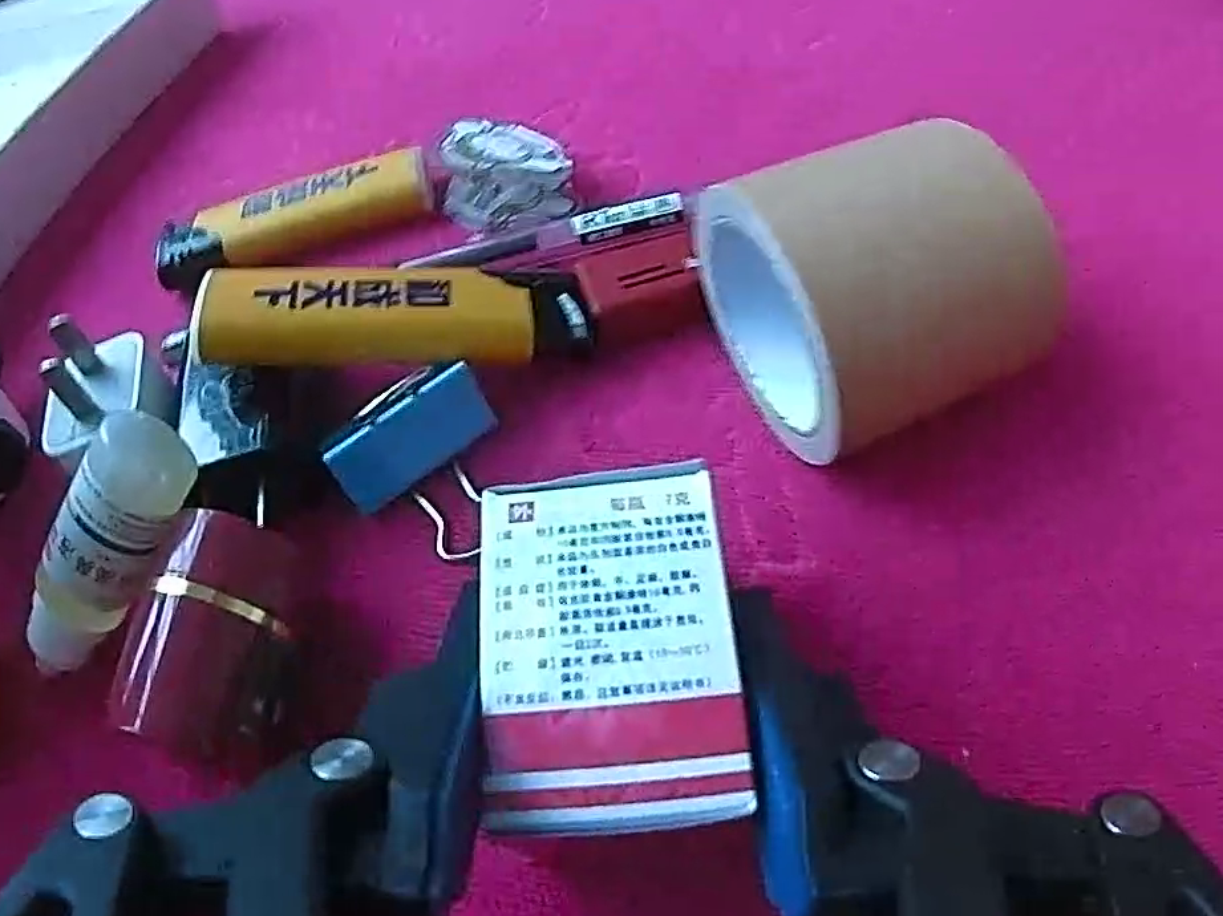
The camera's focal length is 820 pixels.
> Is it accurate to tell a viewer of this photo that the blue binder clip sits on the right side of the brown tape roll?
no
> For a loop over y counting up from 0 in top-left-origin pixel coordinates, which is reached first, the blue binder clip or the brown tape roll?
the brown tape roll
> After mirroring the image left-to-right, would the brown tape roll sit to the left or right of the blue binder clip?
left
